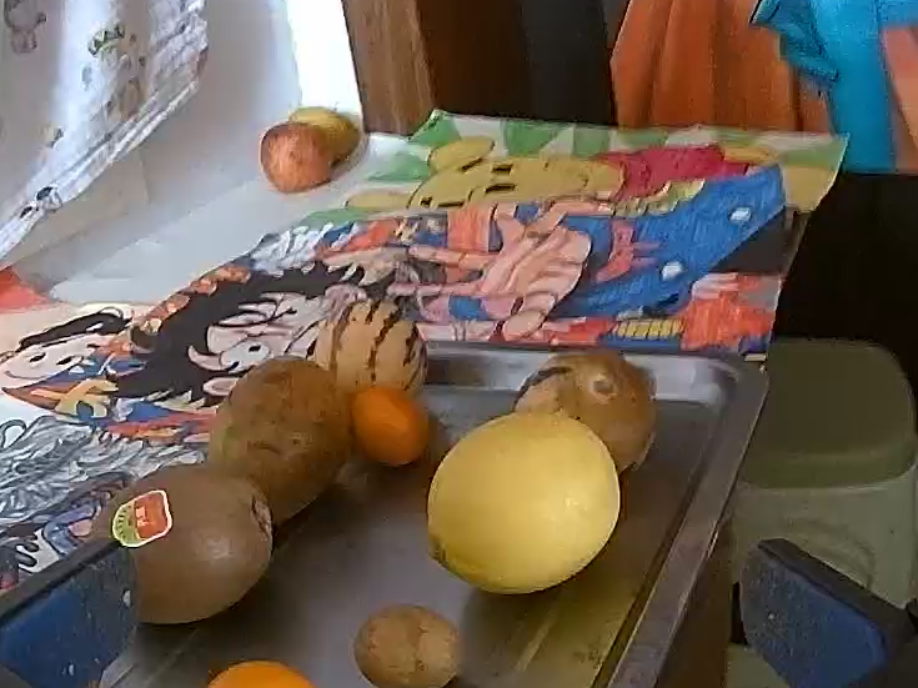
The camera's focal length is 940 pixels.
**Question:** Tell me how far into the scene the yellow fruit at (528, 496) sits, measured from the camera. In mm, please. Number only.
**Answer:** 259

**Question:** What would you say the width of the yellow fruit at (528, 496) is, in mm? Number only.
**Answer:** 56

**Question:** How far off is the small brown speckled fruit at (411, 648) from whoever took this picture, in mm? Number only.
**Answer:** 239

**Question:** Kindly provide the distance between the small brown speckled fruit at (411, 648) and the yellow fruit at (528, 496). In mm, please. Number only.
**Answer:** 54

